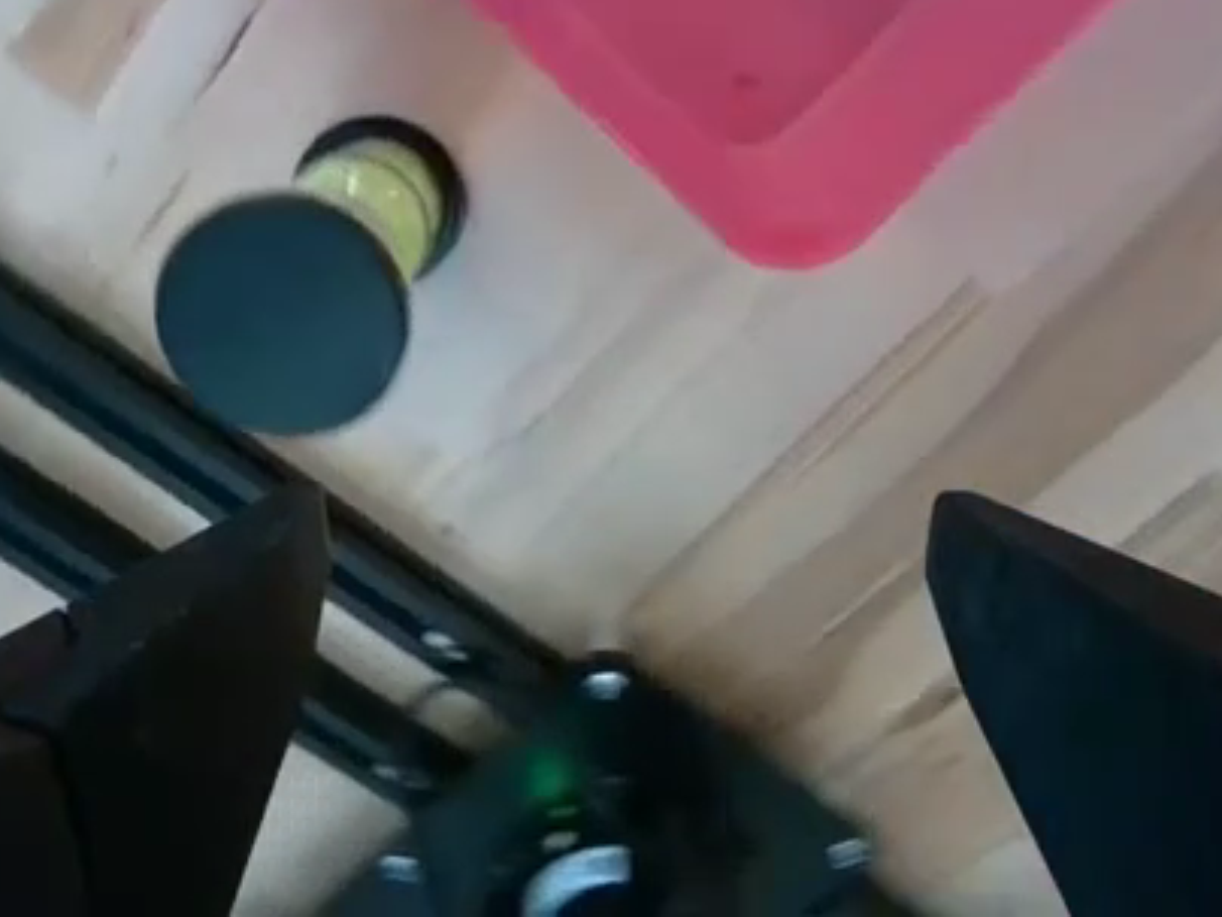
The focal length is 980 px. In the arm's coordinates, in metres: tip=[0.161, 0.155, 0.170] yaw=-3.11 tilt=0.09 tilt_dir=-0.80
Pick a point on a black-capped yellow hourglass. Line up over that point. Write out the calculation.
Black-capped yellow hourglass: at (297, 295)
Spot straight below the gripper: (615, 279)
Error right in the picture ~ -0.058 m
Error up in the picture ~ 0.016 m
Picture right, in the arm's axes = (cos(yaw), sin(yaw)) = (cos(-3.11), sin(-3.11)) = (-1.000, -0.032)
Picture up, in the arm's axes = (-sin(yaw), cos(yaw)) = (0.032, -1.000)
Move = error right * picture right + error up * picture up = -0.058 * (-1.000, -0.032) + 0.016 * (0.032, -1.000) = (0.059, -0.014) m
New position = tip + move = (0.161, 0.155) + (0.059, -0.014) = (0.220, 0.141) m
Length of the move = sqrt(0.059**2 + (-0.014)**2) = 0.061 m
Already lined up (within 0.02 m)? 0.061 >= 0.02, so no
